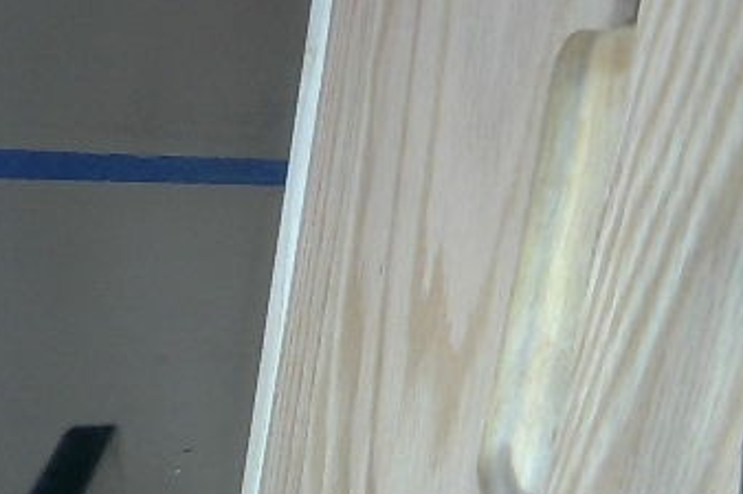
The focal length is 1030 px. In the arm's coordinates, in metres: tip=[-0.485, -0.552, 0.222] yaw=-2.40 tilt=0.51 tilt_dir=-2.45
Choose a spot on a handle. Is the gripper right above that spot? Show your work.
Handle: pixel (585, 110)
Where the gripper would land: (85, 192)
Gap right in the picture ≈ 0.085 m
Gap up in the picture ≈ 0.039 m
Picture right, in the arm's axes = (cos(yaw), sin(yaw)) = (cos(-2.40), sin(-2.40)) = (-0.737, -0.675)
Picture up, in the arm's axes = (-sin(yaw), cos(yaw)) = (0.675, -0.737)
Move = gap right · picture right + gap up · picture up = 0.085 · (-0.737, -0.675) + 0.039 · (0.675, -0.737) = (-0.036, -0.086) m
New position = tip + move = (-0.485, -0.552) + (-0.036, -0.086) = (-0.521, -0.638) m
Length of the move = √((-0.036)² + (-0.086)²) = 0.093 m
Lined up (within 0.02 m)? 0.093 ≥ 0.02, so no
